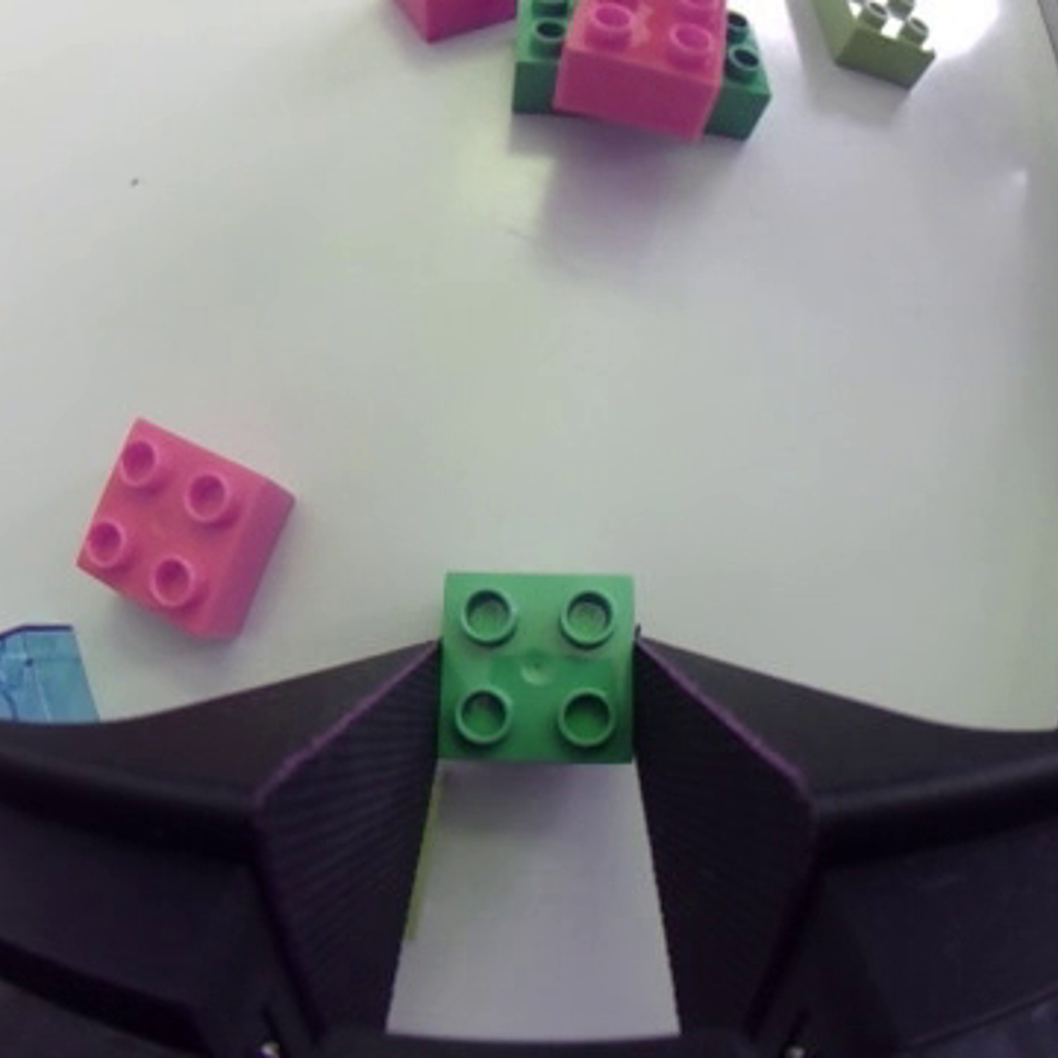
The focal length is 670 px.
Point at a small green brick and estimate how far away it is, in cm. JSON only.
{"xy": [539, 648], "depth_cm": 10.4}
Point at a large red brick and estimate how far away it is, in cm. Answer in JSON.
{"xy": [642, 60], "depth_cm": 10.9}
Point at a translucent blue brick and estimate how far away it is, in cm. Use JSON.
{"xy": [19, 674], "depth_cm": 9.8}
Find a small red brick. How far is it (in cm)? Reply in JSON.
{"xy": [183, 530], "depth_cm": 10.6}
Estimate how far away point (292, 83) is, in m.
0.149
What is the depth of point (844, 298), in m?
0.148
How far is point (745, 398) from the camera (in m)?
0.140
